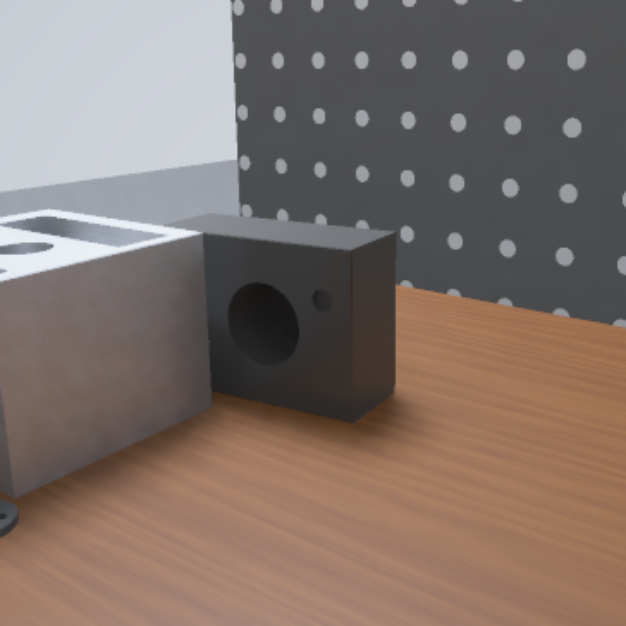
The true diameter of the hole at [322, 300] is 0.9cm.
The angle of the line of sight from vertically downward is 73 deg.
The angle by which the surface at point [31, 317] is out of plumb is 0 deg.
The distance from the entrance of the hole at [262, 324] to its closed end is 3.2cm.
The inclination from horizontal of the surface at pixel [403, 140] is 90 deg.
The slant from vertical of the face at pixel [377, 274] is 0 deg.
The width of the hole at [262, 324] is 3.6cm.
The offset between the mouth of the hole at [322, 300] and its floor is 0.4cm.
